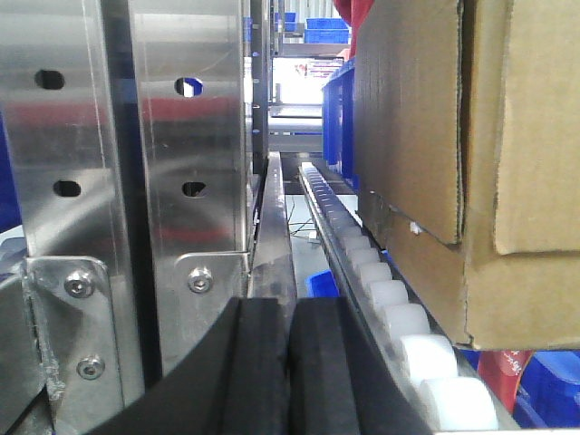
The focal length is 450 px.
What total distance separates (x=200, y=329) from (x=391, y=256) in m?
0.158

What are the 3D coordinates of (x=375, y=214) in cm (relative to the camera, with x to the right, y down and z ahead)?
(8.5, 1.4, 39.4)

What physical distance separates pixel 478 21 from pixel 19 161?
20.7 cm

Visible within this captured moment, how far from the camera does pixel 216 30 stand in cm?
19.9

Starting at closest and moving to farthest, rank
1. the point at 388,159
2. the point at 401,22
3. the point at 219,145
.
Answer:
the point at 219,145, the point at 401,22, the point at 388,159

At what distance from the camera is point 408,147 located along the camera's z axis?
0.873 ft

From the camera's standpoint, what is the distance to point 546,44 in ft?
0.545

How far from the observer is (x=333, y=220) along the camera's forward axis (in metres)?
0.521

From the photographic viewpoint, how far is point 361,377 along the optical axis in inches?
3.02

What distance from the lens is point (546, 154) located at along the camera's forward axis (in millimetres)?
177

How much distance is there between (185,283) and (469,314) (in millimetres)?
140

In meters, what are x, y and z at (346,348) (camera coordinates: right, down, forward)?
(0.013, 0.028, 0.085)

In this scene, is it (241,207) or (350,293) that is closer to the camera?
(241,207)

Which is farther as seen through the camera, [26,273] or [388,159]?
[388,159]

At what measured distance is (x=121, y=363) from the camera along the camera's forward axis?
0.805 feet

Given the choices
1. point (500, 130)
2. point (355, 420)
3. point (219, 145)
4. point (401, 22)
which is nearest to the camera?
point (355, 420)

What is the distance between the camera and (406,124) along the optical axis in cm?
26.7

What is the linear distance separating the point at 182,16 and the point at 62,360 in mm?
186

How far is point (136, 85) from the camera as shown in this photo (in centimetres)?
20.5

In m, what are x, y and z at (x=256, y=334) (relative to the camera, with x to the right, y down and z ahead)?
(-0.004, 0.027, 0.089)

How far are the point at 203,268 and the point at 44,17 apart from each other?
13.6 centimetres

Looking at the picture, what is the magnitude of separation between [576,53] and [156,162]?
180 millimetres

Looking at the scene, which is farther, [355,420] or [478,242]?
[478,242]
